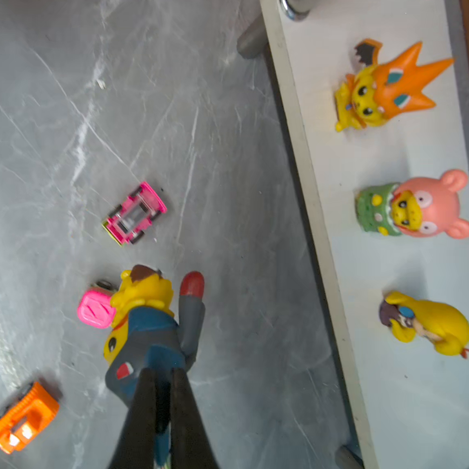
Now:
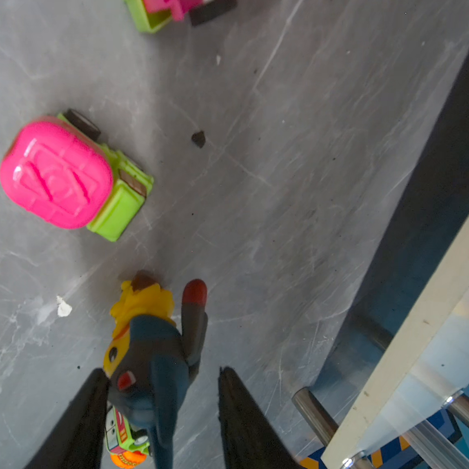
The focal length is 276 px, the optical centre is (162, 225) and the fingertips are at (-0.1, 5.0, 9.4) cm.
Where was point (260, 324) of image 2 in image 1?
[252, 379]
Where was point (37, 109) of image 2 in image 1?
[86, 284]
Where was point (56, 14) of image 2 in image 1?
[89, 250]
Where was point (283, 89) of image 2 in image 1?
[192, 238]
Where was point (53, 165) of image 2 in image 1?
[95, 304]
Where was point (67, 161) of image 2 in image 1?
[99, 301]
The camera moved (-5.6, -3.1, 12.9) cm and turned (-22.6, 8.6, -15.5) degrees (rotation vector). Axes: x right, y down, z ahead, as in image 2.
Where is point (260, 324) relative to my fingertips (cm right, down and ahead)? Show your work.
Same point in image 1: (252, 379)
Lens distortion: small
Corrected for the turn = (252, 379) rotated by (22.6, -8.6, 15.5) degrees = (176, 265)
Parallax in x = 176 - 260 = -84 px
Pixels from centre = 176 - 162 = 14 px
Depth = (focal length × move right - pixels from centre × move ahead) / parallax = (276 × (-5.6) - 14 × 12.9) / (-84) = (-1545.6 - 180.6) / (-84) = -1726.2 / (-84) = 20.6 cm
Right of the camera ≈ 7.3 cm
Down from the camera ≈ 7.0 cm
Offset = (right, down, depth) - fingertips = (7.3, 7.0, 20.6) - (-0.1, 5.0, 9.4) = (7.4, 2.0, 11.2) cm
Between the fingers? no
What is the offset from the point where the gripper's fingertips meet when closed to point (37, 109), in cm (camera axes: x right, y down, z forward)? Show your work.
Same point in image 1: (86, 284)
Lens distortion: small, but non-square pixels can throw off triangulation
Estimated depth ≈ 9.6 cm
Right of the camera ≈ -4.3 cm
Down from the camera ≈ -3.8 cm
Offset = (right, down, depth) - fingertips = (-4.3, -3.8, 9.6) - (-0.1, 5.0, 9.4) = (-4.2, -8.8, 0.2) cm
Between the fingers? no
